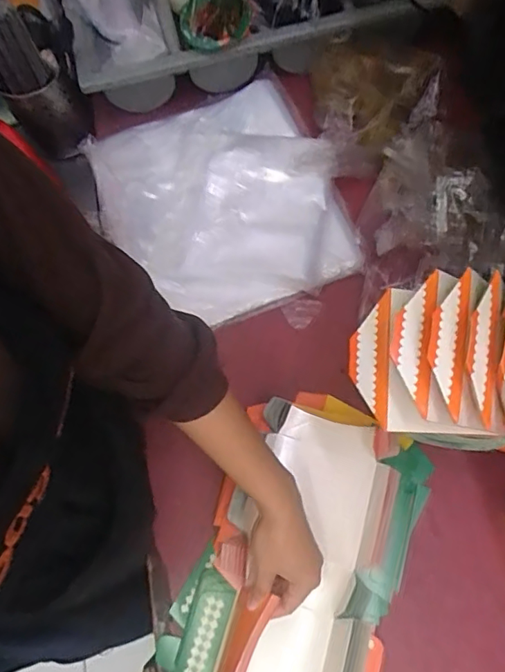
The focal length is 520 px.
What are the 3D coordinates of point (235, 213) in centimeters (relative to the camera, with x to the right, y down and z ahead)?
(-2.2, -15.7, 66.4)

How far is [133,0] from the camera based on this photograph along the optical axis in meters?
0.78

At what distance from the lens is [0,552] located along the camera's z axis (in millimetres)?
272

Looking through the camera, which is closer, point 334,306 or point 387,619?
point 387,619

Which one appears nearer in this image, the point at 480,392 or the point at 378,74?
the point at 480,392

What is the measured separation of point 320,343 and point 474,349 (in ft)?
1.00

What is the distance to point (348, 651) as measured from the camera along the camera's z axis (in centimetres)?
46.0

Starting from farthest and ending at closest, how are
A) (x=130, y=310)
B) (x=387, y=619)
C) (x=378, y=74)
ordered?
1. (x=378, y=74)
2. (x=387, y=619)
3. (x=130, y=310)

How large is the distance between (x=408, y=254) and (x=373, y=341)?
0.947 feet

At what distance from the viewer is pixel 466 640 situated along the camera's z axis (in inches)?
19.85

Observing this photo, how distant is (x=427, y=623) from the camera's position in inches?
20.38

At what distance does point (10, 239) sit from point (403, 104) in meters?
0.58

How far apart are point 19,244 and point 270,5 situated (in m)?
0.57

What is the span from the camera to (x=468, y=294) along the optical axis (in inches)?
13.57

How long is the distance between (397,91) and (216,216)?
288 millimetres

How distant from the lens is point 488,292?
33.6 cm

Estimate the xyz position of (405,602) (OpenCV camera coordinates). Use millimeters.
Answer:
(156, 272, 529)

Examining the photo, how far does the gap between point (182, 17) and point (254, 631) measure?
2.394 ft

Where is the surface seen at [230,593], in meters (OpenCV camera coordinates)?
(-0.022, 0.256, 0.517)

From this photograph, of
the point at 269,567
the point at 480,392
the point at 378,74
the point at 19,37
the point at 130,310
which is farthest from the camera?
the point at 378,74

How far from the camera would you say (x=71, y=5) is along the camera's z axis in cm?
72.2

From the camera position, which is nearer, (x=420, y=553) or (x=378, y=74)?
(x=420, y=553)

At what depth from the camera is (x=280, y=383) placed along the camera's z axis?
0.63m
